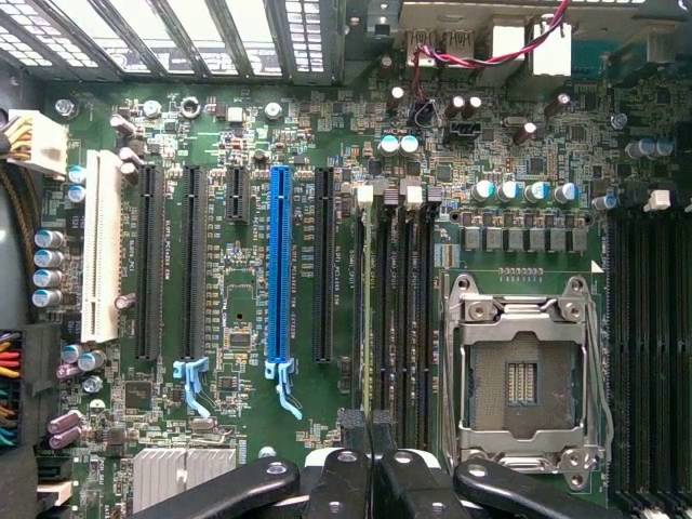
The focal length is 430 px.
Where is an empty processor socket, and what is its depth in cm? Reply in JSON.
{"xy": [524, 378], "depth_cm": 20.2}
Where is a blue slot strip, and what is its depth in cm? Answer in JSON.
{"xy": [279, 261], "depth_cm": 19.7}
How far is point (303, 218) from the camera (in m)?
0.205
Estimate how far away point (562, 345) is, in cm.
20.3
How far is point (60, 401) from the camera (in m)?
0.197
